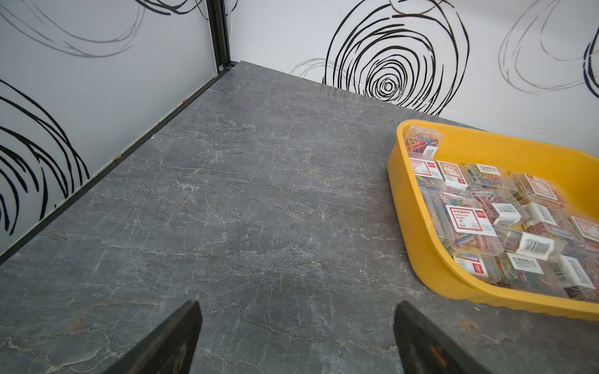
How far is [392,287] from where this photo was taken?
243mm

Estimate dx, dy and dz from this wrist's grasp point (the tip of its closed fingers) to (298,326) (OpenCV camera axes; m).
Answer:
(0.000, 0.078, 0.113)

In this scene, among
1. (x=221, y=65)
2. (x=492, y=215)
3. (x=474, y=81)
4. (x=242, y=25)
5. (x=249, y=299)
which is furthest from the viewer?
(x=221, y=65)

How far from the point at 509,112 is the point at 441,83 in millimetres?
173

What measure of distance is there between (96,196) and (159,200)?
75 millimetres

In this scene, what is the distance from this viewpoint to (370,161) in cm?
37.0

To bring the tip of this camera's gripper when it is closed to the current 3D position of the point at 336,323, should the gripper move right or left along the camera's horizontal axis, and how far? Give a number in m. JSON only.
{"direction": "right", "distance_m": 0.039}

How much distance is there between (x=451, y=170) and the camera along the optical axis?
339 millimetres

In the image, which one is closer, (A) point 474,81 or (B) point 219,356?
(B) point 219,356

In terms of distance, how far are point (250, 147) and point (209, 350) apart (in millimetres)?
259

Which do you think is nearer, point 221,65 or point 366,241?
point 366,241

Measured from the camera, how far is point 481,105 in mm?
498

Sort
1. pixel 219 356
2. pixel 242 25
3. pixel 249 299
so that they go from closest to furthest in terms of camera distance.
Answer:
pixel 219 356
pixel 249 299
pixel 242 25

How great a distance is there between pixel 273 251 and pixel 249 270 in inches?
1.31

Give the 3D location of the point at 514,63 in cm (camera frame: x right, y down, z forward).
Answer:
(45.1, -24.5, 43.5)

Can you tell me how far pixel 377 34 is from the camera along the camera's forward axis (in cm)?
46.7

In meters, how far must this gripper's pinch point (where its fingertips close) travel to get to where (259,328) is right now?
0.137

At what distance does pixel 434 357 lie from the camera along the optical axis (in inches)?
2.63

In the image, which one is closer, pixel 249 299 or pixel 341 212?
pixel 249 299

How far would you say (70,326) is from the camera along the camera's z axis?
0.186 meters

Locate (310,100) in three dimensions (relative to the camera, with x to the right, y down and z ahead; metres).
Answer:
(0.028, -0.186, 0.469)

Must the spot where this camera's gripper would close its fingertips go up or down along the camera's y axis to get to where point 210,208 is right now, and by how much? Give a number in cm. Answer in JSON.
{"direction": "up", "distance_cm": 2.6}

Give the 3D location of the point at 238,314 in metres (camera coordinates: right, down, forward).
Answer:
(-0.059, 0.116, 0.208)

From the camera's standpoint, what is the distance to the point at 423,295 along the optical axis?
242 millimetres

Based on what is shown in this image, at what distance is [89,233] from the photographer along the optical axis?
235 millimetres

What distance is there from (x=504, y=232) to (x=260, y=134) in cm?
36.6

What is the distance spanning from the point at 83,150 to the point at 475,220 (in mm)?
544
